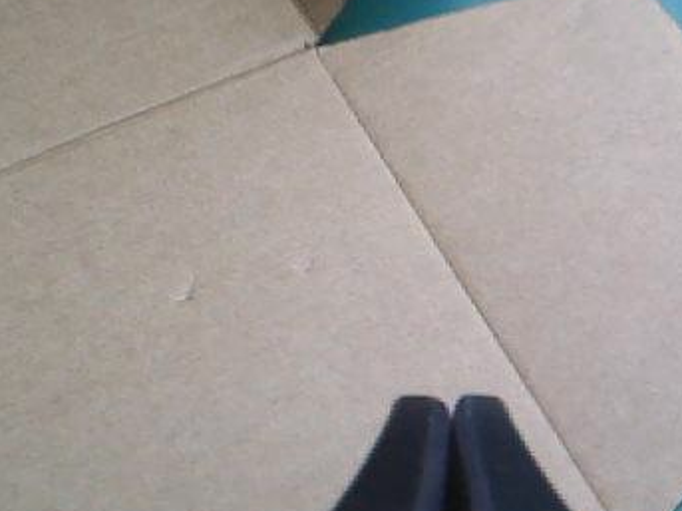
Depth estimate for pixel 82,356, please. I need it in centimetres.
27.8 centimetres.
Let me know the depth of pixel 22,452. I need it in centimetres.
26.6 centimetres.
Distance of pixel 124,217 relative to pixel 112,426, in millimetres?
65 millimetres.
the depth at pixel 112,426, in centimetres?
26.6 centimetres.
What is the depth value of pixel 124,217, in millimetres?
300 millimetres.
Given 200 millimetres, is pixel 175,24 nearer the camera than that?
Nope.
